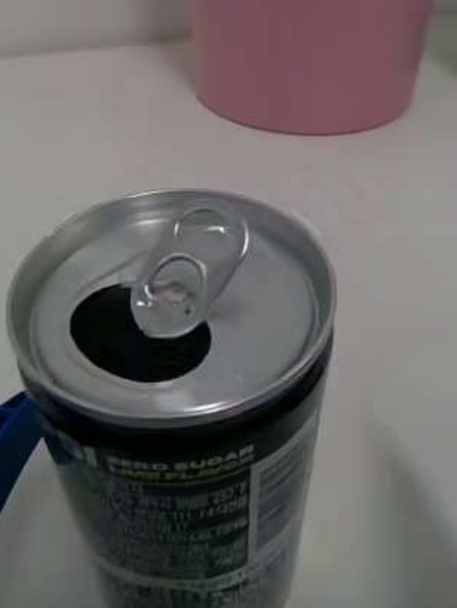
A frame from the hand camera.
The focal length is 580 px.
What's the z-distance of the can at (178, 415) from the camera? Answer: ~0.080 m
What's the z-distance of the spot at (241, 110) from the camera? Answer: ~0.339 m
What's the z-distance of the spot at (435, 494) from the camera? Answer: ~0.176 m
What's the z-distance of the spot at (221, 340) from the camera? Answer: ~0.090 m
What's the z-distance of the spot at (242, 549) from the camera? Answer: ~0.110 m
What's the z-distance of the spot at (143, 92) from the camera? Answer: ~0.380 m
